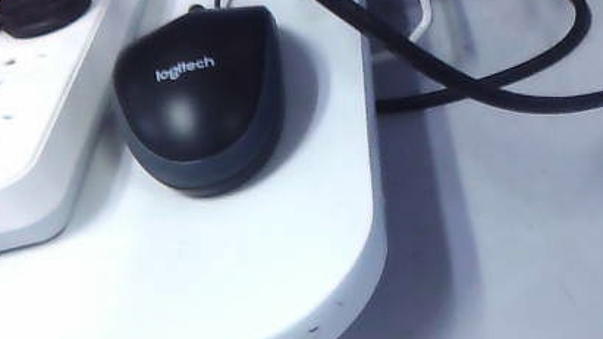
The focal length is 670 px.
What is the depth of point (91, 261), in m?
0.21
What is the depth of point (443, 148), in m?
0.31
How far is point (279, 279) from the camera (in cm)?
19.1
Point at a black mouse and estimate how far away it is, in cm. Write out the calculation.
Position in the image: (197, 84)
Edges: (119, 112), (282, 91)
Apparent size = √((282 - 119)² + (112 - 91)²) = 164 px
Real size ≈ 5.5 cm
Depth = focal length · real size / apparent size = 670 · 5.5 / 164 = 22.5 cm
